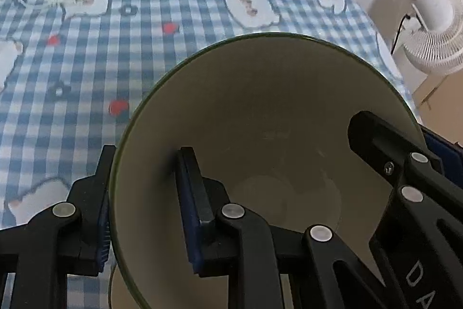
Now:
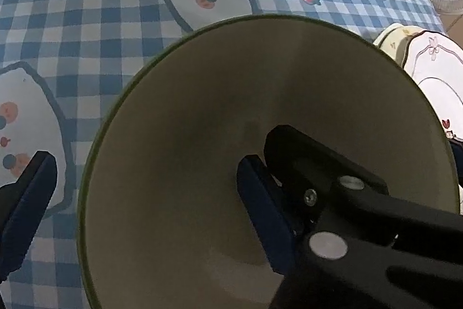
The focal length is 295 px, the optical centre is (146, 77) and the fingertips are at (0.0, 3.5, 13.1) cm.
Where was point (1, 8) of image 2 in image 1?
[39, 128]
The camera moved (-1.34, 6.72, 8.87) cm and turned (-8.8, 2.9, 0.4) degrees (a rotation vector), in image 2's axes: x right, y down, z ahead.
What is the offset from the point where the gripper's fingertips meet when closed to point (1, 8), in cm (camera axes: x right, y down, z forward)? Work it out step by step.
Same point in image 1: (39, 128)
Lens distortion: too large to triangulate
Depth by eye ≈ 22.0 cm
Right of the camera ≈ -12.0 cm
Down from the camera ≈ -5.8 cm
Offset = (right, down, depth) − fingertips = (-12.0, -5.8, 22.0) − (0.0, 3.5, 13.1) = (-12.0, -9.3, 8.9) cm
If I closed now, would that point be between the fingertips? no
